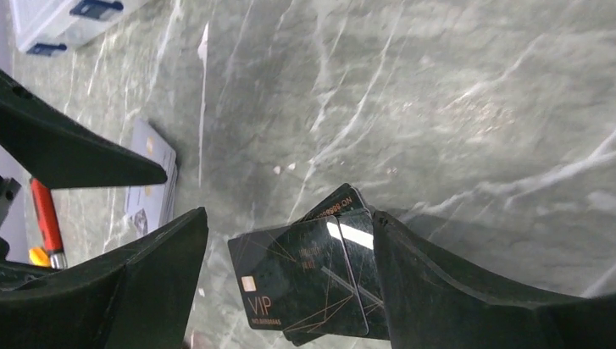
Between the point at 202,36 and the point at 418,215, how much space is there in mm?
162

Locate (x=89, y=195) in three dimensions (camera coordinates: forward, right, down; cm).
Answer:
(38.1, -23.0, 2.2)

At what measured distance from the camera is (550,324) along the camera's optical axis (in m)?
0.046

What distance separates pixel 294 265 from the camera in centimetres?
18.5

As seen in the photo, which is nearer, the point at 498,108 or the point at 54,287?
the point at 54,287

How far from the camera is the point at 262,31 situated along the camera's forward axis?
18.5 cm

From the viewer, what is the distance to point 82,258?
424 millimetres

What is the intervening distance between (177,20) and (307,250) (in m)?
0.168

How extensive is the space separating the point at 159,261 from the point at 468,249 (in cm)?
10.3

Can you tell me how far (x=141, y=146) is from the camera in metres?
0.269

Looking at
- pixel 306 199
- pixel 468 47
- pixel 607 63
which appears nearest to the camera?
pixel 607 63

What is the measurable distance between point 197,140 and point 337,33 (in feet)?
0.397

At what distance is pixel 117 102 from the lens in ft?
1.009

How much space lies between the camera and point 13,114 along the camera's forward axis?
17.5 cm

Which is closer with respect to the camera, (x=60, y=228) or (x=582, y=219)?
(x=582, y=219)

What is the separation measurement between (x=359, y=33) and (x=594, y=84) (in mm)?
82

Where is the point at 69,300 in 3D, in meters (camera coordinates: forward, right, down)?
(0.062, -0.041, 0.022)

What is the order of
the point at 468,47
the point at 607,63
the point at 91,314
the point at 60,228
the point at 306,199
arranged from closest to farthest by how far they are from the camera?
1. the point at 91,314
2. the point at 607,63
3. the point at 468,47
4. the point at 306,199
5. the point at 60,228

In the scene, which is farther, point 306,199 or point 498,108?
point 306,199

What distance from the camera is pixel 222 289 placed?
237 mm

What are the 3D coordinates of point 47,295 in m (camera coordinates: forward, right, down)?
(0.063, -0.046, 0.021)

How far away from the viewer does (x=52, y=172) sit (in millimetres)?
206

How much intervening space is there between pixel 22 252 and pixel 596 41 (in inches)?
32.06
